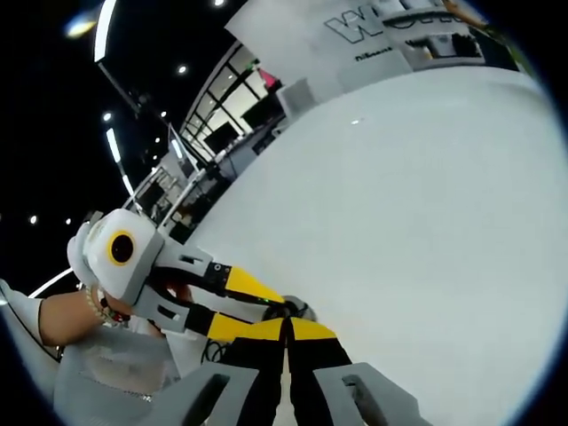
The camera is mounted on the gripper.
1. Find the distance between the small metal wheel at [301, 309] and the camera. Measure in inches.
5.0in.
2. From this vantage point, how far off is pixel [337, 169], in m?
0.271m.
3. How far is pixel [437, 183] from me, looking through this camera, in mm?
138mm.
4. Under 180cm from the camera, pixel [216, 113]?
No.
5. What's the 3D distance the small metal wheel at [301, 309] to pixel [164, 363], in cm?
27.1cm.
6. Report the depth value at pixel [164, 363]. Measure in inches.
7.6in.
